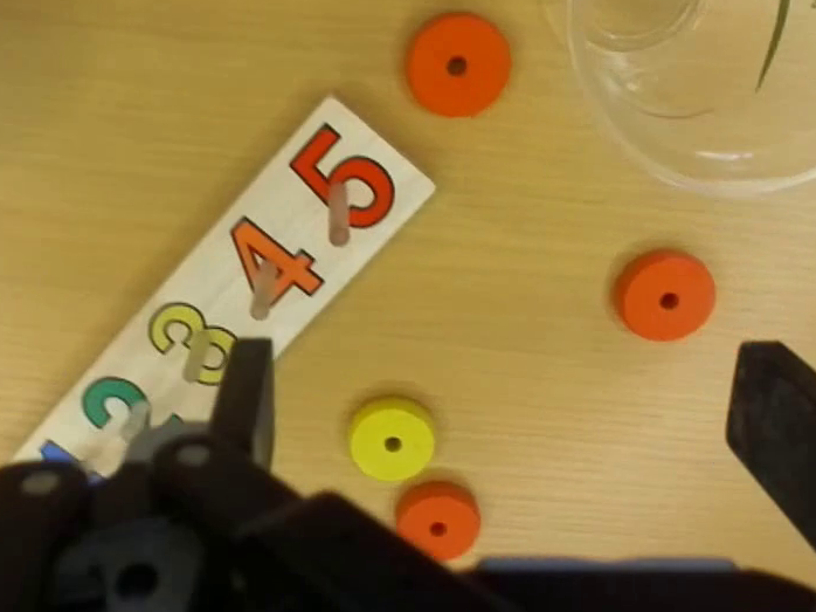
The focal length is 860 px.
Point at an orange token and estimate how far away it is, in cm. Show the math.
Location: (442, 516)
Endpoints: (404, 491), (475, 540)
Size in the image = √((475 − 404)² + (540 − 491)²) = 86 px
Real size ≈ 3.8 cm
Distance from the camera = focal length × real size ÷ size in the image = 860 × 3.8 ÷ 86 = 38.0 cm
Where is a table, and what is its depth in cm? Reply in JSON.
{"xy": [96, 61], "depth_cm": 31.9}
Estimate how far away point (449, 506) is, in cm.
37.0
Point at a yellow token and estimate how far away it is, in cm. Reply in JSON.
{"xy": [391, 440], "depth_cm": 36.5}
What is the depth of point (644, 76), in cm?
31.6
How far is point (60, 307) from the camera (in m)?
0.353
